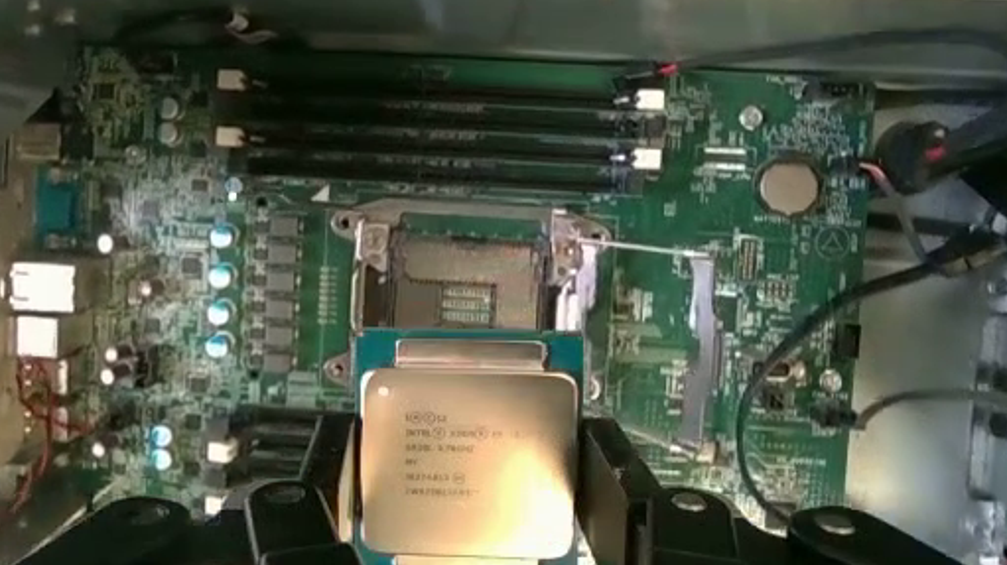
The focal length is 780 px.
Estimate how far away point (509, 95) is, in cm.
28.5
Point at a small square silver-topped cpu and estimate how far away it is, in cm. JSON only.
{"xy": [469, 451], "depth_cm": 14.0}
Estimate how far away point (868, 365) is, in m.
0.296
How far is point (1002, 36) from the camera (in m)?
0.192
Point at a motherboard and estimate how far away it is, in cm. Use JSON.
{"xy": [259, 215], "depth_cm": 29.7}
